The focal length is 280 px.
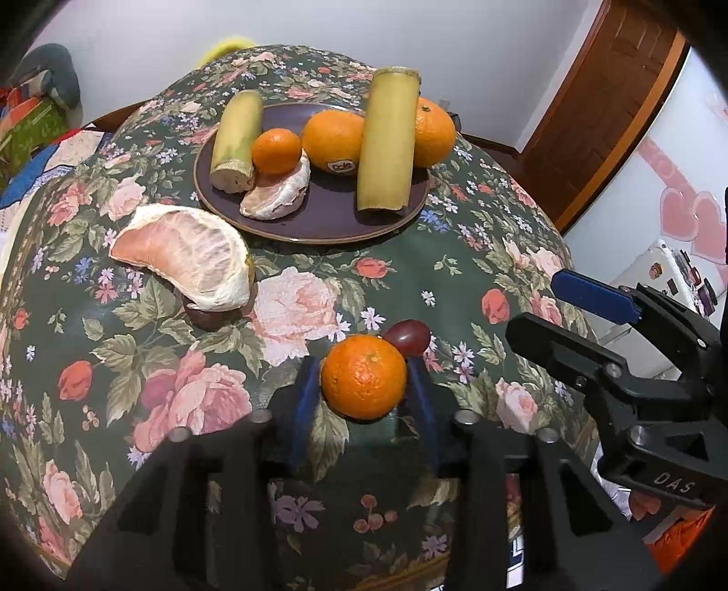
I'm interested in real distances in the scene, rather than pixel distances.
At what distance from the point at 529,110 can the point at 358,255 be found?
2.309 metres

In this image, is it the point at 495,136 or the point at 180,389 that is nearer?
the point at 180,389

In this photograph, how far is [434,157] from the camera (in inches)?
7.87

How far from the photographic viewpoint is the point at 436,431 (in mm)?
73

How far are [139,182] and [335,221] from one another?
0.566 ft

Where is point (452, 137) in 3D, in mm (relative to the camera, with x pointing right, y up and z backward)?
(71, 125, -193)

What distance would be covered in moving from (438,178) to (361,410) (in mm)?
227

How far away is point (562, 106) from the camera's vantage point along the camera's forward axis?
128.4 centimetres

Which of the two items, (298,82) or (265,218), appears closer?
(265,218)

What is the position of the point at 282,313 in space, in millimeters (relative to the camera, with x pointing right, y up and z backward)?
(-42, -11, -140)

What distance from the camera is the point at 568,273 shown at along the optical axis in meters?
0.130

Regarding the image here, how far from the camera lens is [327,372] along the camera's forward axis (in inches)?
4.29

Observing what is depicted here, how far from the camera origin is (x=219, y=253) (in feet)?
0.426

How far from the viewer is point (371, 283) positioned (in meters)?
0.163

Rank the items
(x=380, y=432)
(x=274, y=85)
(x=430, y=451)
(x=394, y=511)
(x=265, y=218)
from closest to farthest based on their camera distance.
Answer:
1. (x=430, y=451)
2. (x=394, y=511)
3. (x=380, y=432)
4. (x=265, y=218)
5. (x=274, y=85)

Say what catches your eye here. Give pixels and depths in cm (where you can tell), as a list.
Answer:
- dark plate [319,223]: 18.5 cm
- dark red grape [408,337]: 13.5 cm
- white fridge [660,273]
- wooden door [605,105]
- small mandarin [364,378]: 10.3 cm

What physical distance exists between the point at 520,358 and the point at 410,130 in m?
0.167

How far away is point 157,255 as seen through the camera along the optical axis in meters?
0.123
